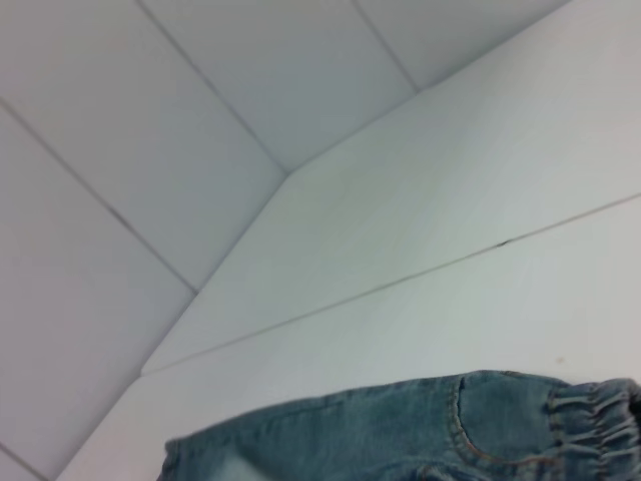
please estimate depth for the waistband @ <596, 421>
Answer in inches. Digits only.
12.2
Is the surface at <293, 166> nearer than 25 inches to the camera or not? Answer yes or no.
no
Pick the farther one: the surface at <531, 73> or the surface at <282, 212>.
surface at <282, 212>
